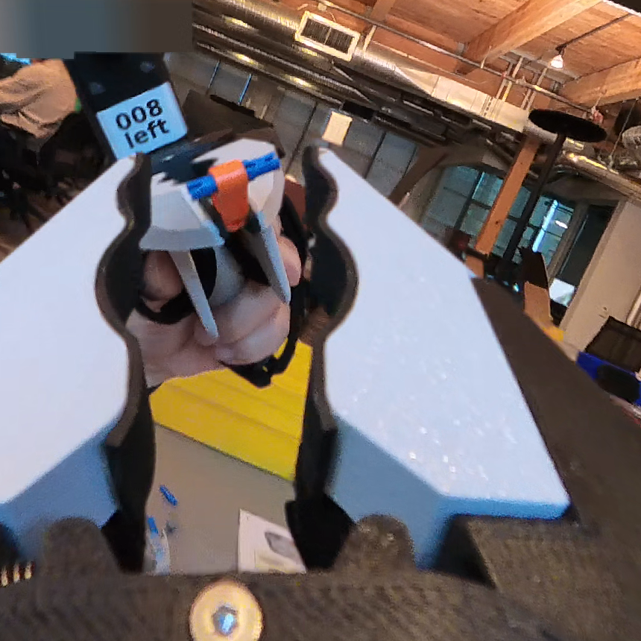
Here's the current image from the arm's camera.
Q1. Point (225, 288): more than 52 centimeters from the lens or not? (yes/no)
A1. no

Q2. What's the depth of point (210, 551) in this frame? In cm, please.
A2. about 53.7 centimeters

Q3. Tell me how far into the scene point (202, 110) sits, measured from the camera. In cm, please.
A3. about 256.4 centimeters

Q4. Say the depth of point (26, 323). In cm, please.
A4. about 8.1 centimeters

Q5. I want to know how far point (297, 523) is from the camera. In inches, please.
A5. about 23.1 inches

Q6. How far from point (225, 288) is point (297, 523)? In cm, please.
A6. about 38.1 centimeters

